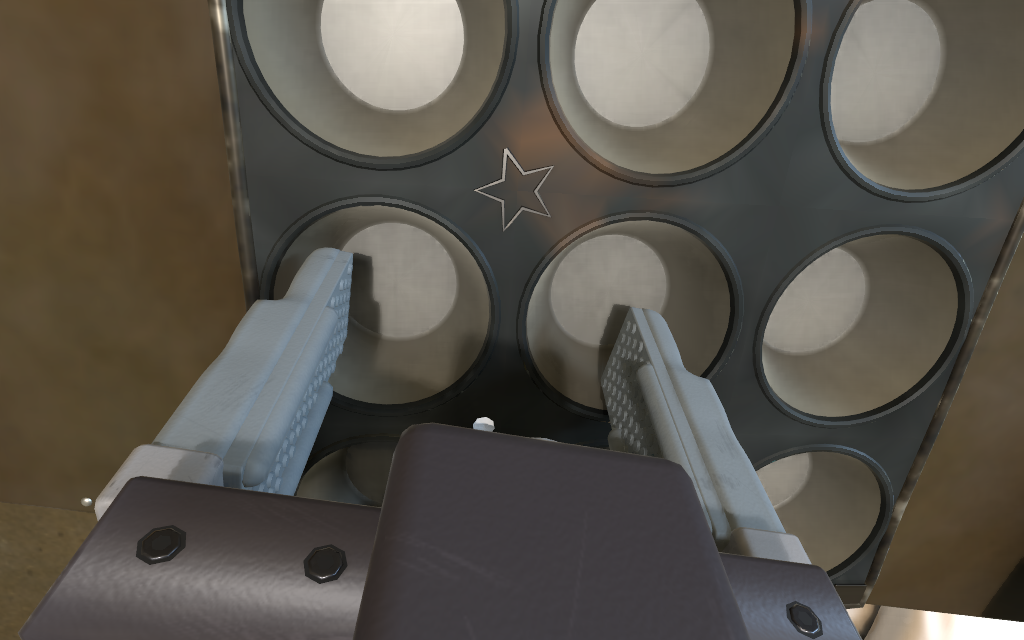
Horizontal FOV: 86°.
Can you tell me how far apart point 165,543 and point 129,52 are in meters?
0.144

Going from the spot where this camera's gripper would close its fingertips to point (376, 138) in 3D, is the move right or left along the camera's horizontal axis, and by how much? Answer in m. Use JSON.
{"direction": "left", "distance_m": 0.028}

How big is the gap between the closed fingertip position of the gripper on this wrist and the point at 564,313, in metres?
0.034

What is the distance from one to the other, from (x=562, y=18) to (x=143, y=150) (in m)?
0.122

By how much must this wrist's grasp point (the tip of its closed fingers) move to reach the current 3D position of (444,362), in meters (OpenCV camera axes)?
(-0.013, 0.013, 0.009)

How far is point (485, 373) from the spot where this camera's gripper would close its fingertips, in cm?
1.5

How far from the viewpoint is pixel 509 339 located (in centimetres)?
15.3

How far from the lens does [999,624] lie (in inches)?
42.34

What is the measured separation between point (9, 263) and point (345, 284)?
0.371 feet

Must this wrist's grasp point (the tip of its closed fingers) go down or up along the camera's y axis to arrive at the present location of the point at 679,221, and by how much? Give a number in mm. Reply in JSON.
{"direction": "up", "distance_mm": 26}

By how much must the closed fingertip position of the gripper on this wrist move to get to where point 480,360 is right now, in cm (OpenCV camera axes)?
(-0.2, 1.1, -0.3)

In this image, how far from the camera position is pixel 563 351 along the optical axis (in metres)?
0.177

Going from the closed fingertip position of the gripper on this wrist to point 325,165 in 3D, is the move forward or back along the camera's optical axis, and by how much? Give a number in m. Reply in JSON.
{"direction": "back", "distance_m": 0.025}

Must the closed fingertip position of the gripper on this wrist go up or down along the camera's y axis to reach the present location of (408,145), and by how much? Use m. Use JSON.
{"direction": "up", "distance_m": 0.044}

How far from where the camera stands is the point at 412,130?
0.145m

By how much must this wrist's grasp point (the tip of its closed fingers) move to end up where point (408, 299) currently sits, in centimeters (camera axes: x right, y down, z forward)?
(-2.6, -0.7, 1.8)

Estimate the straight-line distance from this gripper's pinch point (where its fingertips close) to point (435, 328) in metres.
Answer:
0.028

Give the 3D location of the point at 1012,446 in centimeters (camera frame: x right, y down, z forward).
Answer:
(19.5, 4.9, 21.4)

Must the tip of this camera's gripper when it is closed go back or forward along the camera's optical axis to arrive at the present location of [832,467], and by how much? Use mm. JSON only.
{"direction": "forward", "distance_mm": 43}

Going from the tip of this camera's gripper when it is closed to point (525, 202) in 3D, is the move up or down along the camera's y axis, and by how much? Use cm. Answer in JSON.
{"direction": "up", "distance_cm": 3.0}
